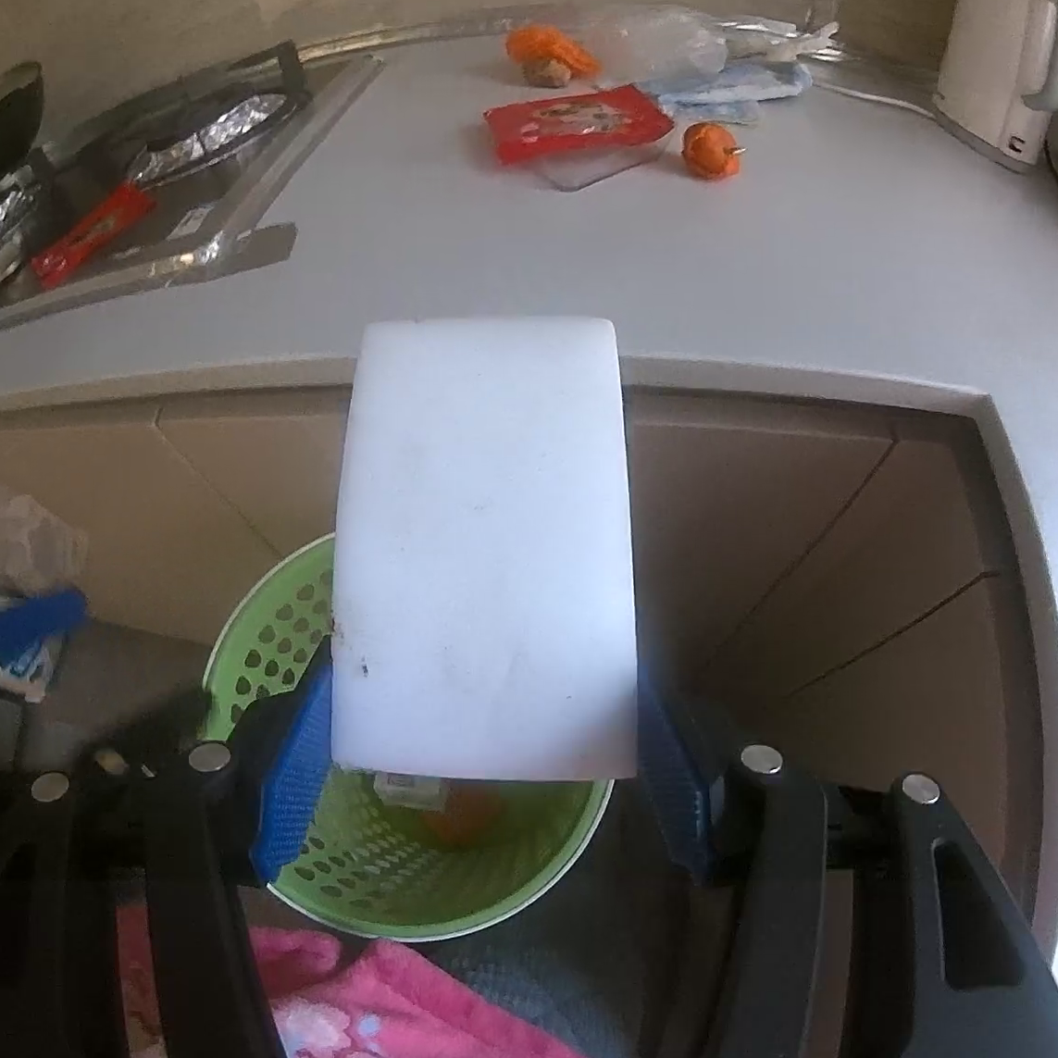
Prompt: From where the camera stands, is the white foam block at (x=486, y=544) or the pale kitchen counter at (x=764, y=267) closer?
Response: the white foam block

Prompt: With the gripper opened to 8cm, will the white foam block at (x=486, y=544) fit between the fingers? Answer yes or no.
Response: yes

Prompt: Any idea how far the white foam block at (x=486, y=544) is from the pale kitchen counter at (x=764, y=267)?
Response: about 23.5cm

